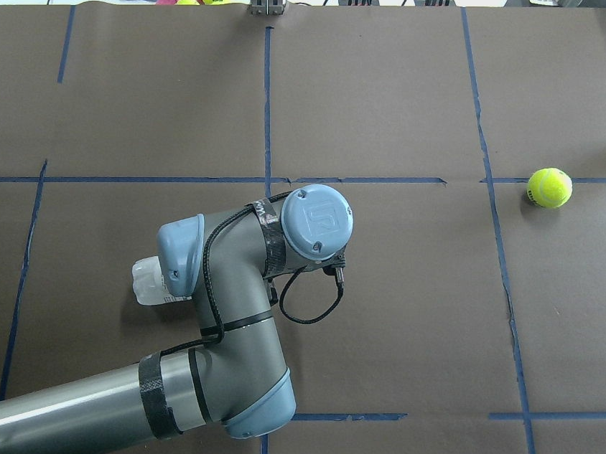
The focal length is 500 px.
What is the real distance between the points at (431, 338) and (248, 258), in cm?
43.3
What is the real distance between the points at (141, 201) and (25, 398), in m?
0.466
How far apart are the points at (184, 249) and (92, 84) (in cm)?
64.3
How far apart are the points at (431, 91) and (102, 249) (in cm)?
68.0
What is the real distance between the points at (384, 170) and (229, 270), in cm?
50.7
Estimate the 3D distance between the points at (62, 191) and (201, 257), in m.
0.528
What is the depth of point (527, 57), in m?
0.996
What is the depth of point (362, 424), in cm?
75.7
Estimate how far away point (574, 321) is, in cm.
81.5
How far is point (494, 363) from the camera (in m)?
0.789
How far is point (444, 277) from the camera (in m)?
0.834
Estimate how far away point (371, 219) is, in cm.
87.2
